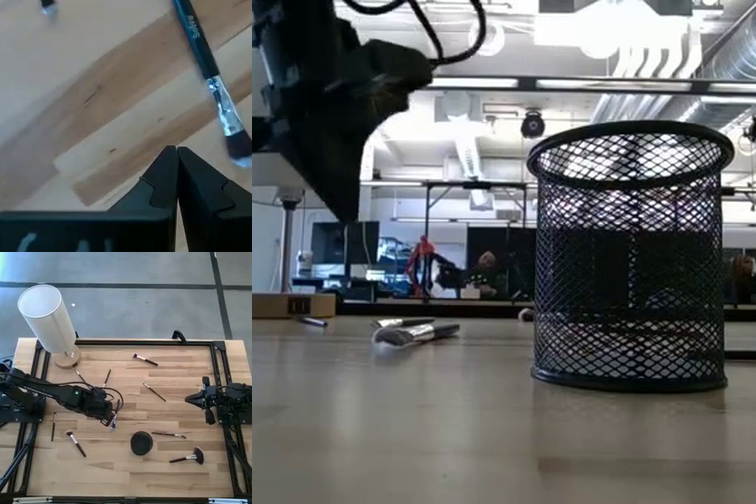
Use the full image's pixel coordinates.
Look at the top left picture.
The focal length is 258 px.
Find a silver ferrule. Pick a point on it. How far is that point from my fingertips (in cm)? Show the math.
Where the fingertips would meet: at (179, 161), depth ≈ 11.0 cm
Silver ferrule: at (224, 107), depth ≈ 19.7 cm
Forward = object depth − fingertip depth = 19.7 − 11.0 = 8.7 cm
Right of the fingertips ≈ 4.2 cm
Down from the fingertips ≈ -2.6 cm
Distance = √(forward² + right² + down²) = √(8.7² + 4.2² + (-2.6)²) = 10.0 cm
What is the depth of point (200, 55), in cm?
18.8
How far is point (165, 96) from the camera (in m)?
0.191
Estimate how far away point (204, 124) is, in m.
0.196
